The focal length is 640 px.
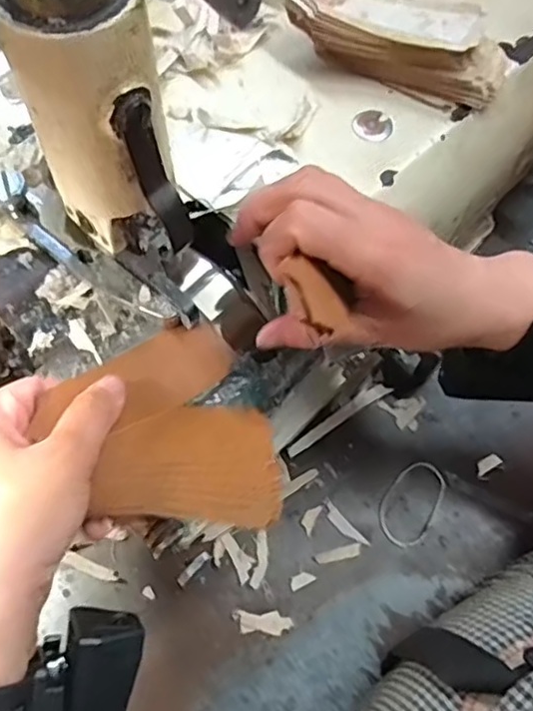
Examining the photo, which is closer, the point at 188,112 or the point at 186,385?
the point at 186,385

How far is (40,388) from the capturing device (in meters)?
0.29

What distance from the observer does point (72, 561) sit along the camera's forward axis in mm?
412

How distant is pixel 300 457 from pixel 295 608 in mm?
101

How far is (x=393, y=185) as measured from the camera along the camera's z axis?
1.253 feet

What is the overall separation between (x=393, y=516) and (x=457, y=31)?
30.5 cm

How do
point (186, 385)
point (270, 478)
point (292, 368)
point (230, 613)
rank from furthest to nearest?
point (230, 613) > point (292, 368) > point (186, 385) > point (270, 478)

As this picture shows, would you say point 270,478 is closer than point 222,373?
Yes

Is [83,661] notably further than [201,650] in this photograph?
No

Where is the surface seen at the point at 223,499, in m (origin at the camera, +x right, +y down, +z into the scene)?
(-0.019, 0.063, 0.278)

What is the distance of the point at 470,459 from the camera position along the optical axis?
0.46 meters

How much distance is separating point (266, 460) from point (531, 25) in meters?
0.35

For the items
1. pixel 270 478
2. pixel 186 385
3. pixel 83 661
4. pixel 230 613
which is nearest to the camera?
pixel 83 661

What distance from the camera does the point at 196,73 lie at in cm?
40.8

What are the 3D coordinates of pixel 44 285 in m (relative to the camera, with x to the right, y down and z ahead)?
(-0.119, -0.037, 0.340)

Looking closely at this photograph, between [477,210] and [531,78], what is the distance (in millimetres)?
90

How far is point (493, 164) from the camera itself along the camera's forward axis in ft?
1.45

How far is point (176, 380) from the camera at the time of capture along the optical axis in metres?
0.33

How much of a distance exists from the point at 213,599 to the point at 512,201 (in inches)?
15.45

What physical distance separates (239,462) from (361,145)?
0.22 m

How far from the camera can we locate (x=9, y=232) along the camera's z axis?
0.35 meters

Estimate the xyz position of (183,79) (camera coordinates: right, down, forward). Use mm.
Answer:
(-53, -174, 410)

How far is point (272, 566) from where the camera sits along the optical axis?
0.42 m
